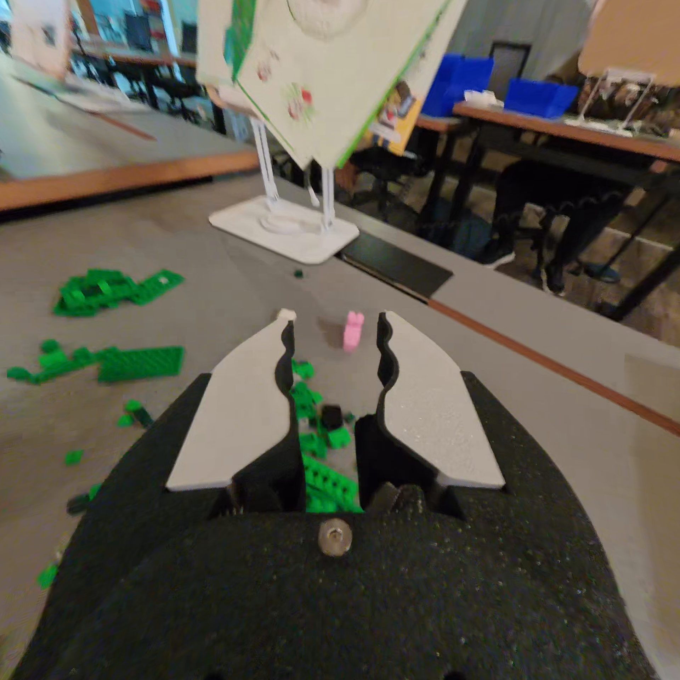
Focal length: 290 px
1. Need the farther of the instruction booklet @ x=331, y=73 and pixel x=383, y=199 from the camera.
It would be pixel x=383, y=199.
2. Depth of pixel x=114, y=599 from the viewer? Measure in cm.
4.3 cm from the camera.
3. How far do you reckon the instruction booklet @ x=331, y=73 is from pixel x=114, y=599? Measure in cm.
The distance is about 39.5 cm.
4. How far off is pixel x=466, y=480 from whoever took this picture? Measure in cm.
6.2 cm, roughly.
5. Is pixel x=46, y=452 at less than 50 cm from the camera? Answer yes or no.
Yes
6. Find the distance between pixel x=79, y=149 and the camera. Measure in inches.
I'd say 20.7 in.
